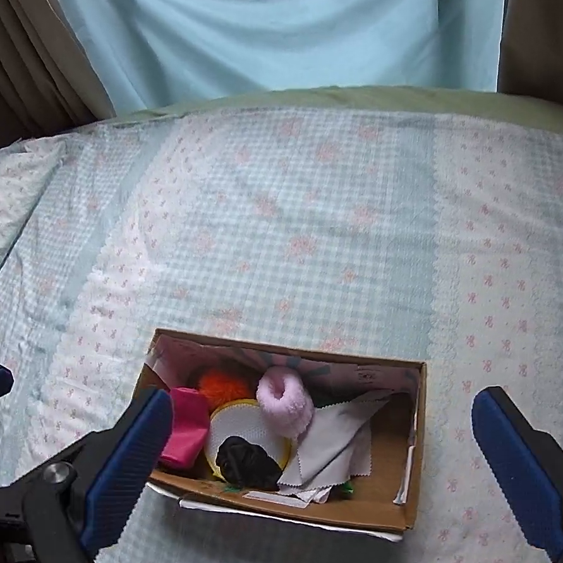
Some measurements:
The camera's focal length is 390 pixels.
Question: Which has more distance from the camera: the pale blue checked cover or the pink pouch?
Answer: The pale blue checked cover.

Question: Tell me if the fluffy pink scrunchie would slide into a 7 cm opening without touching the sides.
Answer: Yes.

